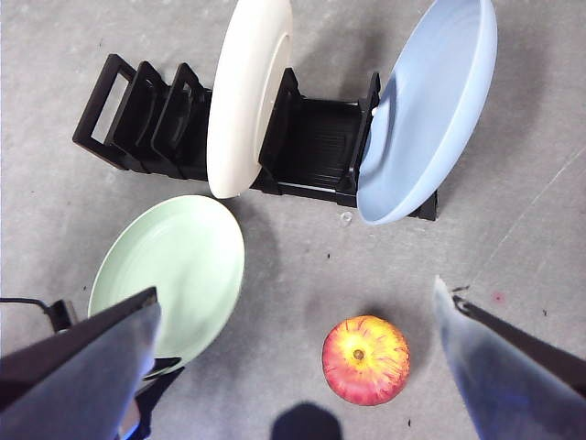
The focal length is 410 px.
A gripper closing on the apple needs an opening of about 7 cm.
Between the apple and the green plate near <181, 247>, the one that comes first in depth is the apple.
